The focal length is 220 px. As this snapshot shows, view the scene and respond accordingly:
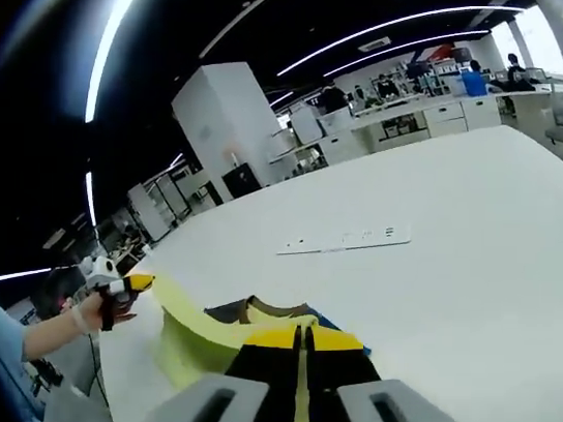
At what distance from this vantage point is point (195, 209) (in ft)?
18.282

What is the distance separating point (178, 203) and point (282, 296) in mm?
6112

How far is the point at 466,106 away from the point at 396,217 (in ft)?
6.328

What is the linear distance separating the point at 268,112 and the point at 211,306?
3219 mm

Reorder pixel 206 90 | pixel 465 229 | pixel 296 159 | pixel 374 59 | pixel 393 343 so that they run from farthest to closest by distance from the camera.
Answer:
pixel 374 59 → pixel 296 159 → pixel 206 90 → pixel 465 229 → pixel 393 343

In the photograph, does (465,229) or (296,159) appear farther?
(296,159)

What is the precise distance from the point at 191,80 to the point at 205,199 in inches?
134.61

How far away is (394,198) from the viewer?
0.447 meters

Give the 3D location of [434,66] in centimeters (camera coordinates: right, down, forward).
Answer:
(366.8, -372.3, 355.1)

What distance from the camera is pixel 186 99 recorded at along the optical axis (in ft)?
8.930

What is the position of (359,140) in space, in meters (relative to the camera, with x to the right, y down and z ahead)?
(0.819, -0.767, 2.140)

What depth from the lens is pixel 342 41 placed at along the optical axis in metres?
3.493

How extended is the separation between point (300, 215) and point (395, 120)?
429.2 centimetres

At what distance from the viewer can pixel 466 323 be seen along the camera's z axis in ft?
0.463

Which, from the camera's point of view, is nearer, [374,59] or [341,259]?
[341,259]

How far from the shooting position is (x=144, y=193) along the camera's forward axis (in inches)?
203.37

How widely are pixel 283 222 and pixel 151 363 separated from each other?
51.5cm

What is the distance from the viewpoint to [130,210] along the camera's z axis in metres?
4.910

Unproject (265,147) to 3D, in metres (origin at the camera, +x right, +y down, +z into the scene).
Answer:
(-0.230, -0.883, 2.942)

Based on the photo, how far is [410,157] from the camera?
24.12 inches

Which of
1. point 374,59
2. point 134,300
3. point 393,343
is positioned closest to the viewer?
point 393,343

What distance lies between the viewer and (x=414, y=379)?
0.422ft

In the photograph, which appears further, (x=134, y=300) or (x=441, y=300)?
(x=134, y=300)
